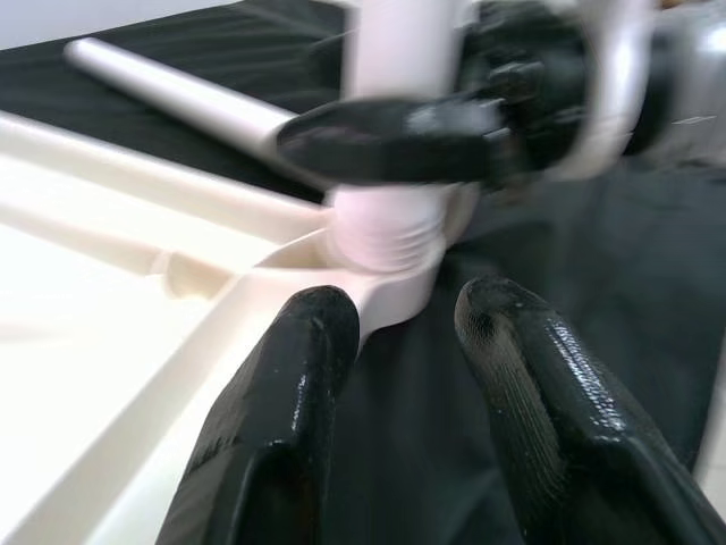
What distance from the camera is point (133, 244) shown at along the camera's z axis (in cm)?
21.9

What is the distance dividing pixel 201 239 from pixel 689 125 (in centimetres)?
20.3

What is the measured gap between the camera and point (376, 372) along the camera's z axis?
21.7cm

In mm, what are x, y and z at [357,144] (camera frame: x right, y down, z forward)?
(-3, -36, 133)

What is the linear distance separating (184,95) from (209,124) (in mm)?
30

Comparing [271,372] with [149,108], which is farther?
[149,108]

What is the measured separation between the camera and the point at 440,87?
14.4cm

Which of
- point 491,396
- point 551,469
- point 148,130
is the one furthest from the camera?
point 148,130

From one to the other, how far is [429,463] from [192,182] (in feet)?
0.57

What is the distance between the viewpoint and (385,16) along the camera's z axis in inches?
5.20

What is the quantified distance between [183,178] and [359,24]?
0.13m

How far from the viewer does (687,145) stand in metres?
0.15

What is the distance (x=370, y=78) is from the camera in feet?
0.47

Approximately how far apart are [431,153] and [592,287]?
189mm

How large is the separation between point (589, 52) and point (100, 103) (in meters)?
0.36

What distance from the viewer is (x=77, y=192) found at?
252 mm

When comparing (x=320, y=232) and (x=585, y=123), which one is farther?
(x=320, y=232)

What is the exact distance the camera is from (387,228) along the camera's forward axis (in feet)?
0.59

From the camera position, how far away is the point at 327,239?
0.644ft

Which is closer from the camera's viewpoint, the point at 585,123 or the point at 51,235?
the point at 585,123

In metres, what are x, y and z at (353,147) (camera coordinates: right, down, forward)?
(-0.004, -0.036, 0.134)

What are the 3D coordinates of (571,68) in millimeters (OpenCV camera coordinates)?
(59, -59, 133)

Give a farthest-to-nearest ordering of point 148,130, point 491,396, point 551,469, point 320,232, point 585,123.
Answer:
point 148,130 → point 320,232 → point 585,123 → point 491,396 → point 551,469
